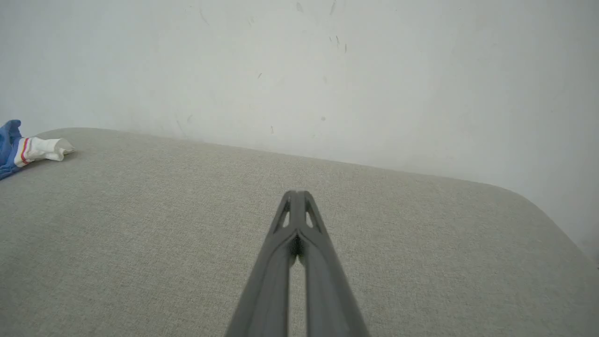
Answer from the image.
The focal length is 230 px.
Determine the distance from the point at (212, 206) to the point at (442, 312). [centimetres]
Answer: ~29.2 centimetres
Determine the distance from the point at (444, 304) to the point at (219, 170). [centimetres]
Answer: ~35.5 centimetres
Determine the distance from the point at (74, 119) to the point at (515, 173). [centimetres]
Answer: ~125.8 centimetres
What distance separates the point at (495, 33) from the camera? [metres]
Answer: ~0.402 metres
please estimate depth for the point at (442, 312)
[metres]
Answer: ~0.222 metres
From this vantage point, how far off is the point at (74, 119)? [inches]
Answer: ~28.1 inches
